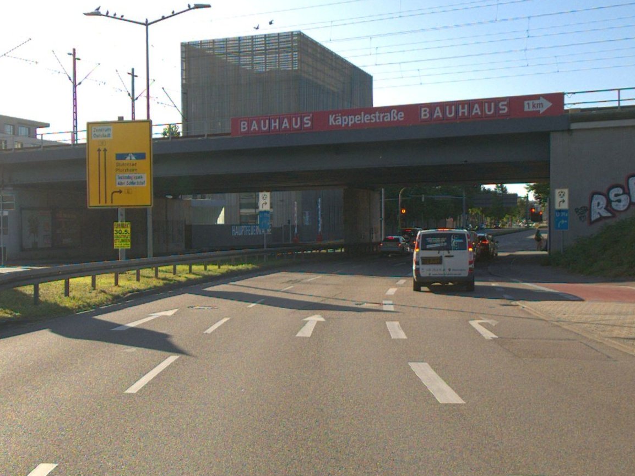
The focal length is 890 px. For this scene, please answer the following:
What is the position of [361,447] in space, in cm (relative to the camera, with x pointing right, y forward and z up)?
(34, 703, -157)

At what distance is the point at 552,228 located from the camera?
4310 centimetres

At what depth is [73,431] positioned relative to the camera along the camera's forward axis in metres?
7.23

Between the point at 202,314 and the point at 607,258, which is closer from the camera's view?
the point at 202,314

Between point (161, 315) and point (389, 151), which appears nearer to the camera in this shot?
point (161, 315)

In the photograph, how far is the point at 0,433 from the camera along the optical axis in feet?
23.1

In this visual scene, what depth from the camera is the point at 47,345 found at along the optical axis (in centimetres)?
1324

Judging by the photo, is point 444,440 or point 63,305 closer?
point 444,440

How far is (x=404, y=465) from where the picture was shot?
21.2ft

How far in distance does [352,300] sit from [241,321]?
26.0 ft

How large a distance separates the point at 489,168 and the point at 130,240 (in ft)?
119

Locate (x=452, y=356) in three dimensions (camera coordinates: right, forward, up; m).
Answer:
(1.94, 13.00, -1.64)

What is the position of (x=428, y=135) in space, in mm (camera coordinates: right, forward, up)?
(5549, 45252, 4902)

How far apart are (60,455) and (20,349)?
6.64m

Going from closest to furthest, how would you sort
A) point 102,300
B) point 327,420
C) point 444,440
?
point 444,440 < point 327,420 < point 102,300

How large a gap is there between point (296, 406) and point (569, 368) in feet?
15.2

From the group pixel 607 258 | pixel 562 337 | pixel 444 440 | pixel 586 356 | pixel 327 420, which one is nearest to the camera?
pixel 444 440

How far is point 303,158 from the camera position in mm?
50513

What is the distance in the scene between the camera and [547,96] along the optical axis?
1685 inches

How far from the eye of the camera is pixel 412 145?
157 feet

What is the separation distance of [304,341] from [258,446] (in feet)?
25.6

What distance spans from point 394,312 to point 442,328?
3910mm

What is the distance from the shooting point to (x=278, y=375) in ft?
35.6
